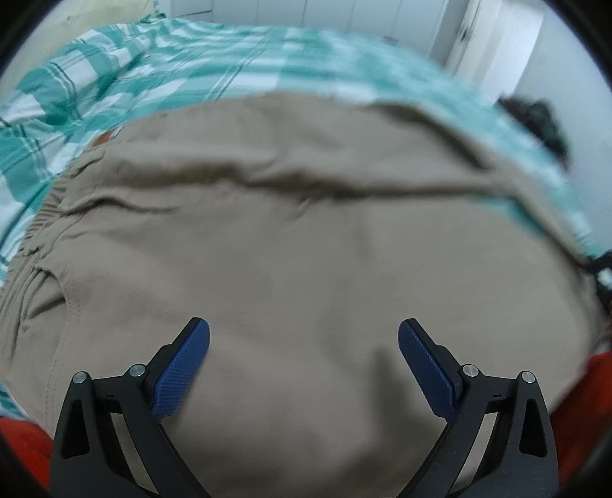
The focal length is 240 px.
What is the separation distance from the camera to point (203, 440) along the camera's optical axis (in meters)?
0.074

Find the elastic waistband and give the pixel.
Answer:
[42,215]

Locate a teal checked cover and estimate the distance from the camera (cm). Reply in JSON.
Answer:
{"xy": [161, 81], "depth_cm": 33.1}

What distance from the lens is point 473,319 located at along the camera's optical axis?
0.433 feet

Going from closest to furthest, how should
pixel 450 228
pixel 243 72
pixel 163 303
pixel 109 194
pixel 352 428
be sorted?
pixel 352 428
pixel 163 303
pixel 109 194
pixel 450 228
pixel 243 72

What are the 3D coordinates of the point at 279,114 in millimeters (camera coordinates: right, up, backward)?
(-28, 173, -257)

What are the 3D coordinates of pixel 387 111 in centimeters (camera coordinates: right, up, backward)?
(13.3, 22.0, -30.0)

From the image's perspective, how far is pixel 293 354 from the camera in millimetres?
112

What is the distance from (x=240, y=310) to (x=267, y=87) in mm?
359

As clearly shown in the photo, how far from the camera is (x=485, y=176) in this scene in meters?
0.223

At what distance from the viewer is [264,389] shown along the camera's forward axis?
9.7 cm

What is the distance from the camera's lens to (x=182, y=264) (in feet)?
0.434

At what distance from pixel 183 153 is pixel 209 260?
0.335 ft

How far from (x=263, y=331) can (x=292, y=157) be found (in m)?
0.132

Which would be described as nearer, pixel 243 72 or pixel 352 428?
pixel 352 428

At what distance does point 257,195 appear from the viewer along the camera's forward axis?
175mm

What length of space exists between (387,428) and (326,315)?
73mm

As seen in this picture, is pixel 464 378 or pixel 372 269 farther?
pixel 372 269

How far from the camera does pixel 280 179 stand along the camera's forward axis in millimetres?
183
